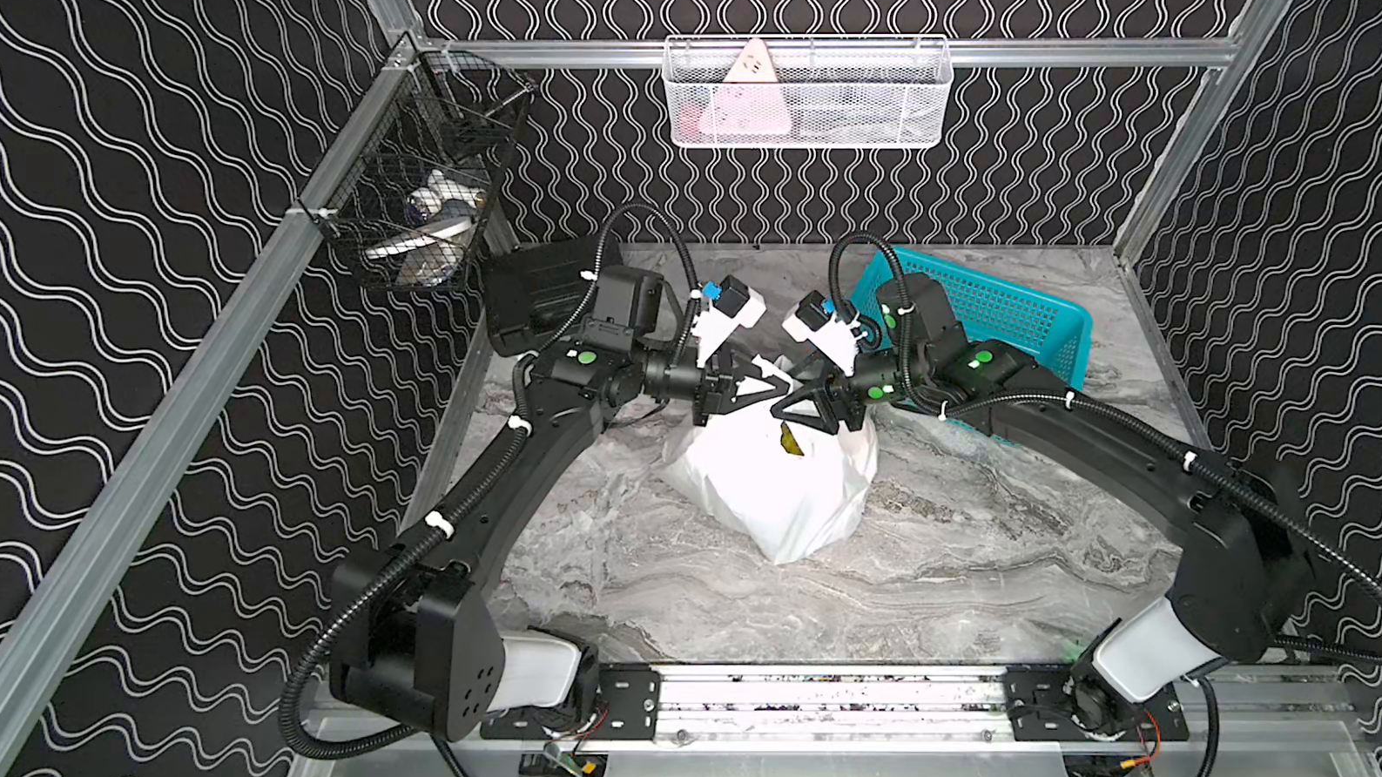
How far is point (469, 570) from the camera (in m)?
0.428
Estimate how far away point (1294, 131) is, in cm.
85.1
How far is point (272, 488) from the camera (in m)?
0.700
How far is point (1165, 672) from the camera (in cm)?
57.8
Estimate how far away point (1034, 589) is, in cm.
84.9
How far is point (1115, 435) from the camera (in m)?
0.515
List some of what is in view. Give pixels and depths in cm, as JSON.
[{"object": "black wire mesh basket", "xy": [409, 197], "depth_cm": 85.8}, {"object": "aluminium base rail", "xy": [699, 709], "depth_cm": 77.0}, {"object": "pink triangular card", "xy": [750, 99], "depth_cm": 90.5}]
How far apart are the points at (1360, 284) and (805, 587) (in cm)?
74.8
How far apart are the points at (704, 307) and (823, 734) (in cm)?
51.7
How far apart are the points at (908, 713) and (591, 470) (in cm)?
52.5
